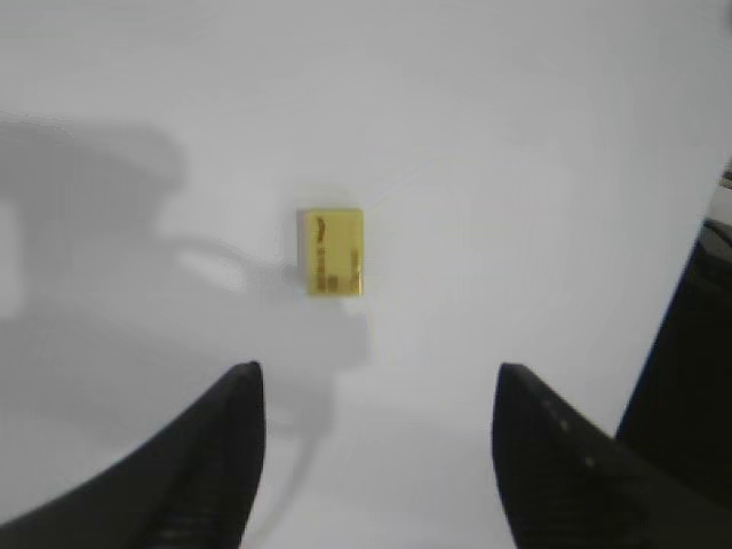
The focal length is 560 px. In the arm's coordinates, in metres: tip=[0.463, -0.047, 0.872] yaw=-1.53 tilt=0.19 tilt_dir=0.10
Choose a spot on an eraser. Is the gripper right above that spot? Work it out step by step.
Eraser: at (333, 251)
Going straight down, the gripper lands at: (377, 299)
Error right in the image ≈ -0.017 m
Error up in the image ≈ 0.022 m
Image right, in the arm's axes = (cos(yaw), sin(yaw)) = (cos(-1.53), sin(-1.53)) = (0.041, -0.999)
Image up, in the arm's axes = (-sin(yaw), cos(yaw)) = (0.999, 0.041)
Move = error right × image right + error up × image up = -0.017 × (0.041, -0.999) + 0.022 × (0.999, 0.041) = (0.021, 0.018) m
Goal = tip + move = (0.463, -0.047) + (0.021, 0.018) = (0.484, -0.029) m
Distance to move = √(0.021² + 0.018²) = 0.028 m
Lined up (within 0.02 m)? 0.028 ≥ 0.02, so no
